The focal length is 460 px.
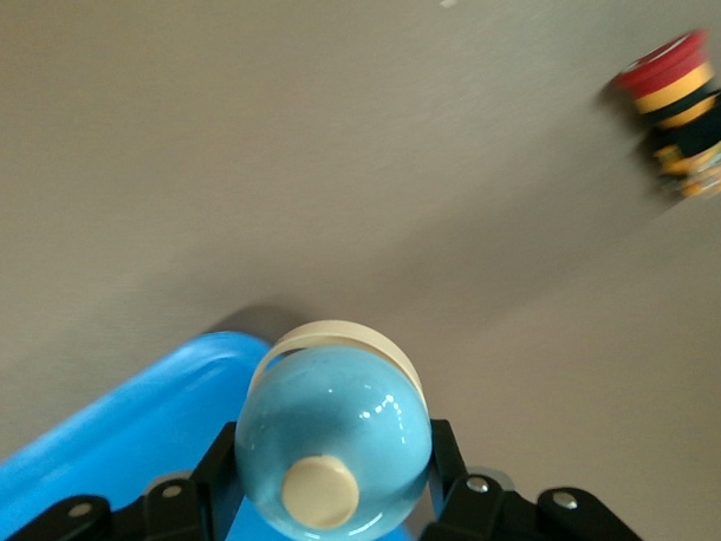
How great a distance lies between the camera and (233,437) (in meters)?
0.141

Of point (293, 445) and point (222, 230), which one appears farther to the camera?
point (222, 230)

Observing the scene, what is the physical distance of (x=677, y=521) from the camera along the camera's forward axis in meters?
0.286

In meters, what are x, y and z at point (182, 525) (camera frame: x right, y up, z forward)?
(-0.038, -0.054, 0.096)

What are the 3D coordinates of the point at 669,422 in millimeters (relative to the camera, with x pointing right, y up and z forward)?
(191, -94, 277)

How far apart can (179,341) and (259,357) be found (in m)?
0.063

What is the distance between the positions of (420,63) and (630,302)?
18.4cm

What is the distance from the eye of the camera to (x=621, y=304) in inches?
10.48

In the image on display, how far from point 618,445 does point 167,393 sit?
27.2 centimetres

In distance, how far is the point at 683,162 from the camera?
0.758 ft

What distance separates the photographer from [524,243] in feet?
0.857

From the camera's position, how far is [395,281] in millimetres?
264

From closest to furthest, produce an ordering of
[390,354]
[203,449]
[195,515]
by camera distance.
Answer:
1. [195,515]
2. [390,354]
3. [203,449]

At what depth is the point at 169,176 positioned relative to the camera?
0.836 ft

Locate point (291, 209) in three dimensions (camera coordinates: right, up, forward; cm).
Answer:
(-3.9, 3.4, 25.8)

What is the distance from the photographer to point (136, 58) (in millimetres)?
246

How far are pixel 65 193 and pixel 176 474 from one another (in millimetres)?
176

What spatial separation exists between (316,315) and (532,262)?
0.129 meters

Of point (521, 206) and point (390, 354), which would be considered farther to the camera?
point (521, 206)

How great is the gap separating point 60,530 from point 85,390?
201 millimetres

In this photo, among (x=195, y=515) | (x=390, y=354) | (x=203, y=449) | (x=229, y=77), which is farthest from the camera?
(x=203, y=449)

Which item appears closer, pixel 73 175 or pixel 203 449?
pixel 73 175

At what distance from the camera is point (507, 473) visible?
281 millimetres
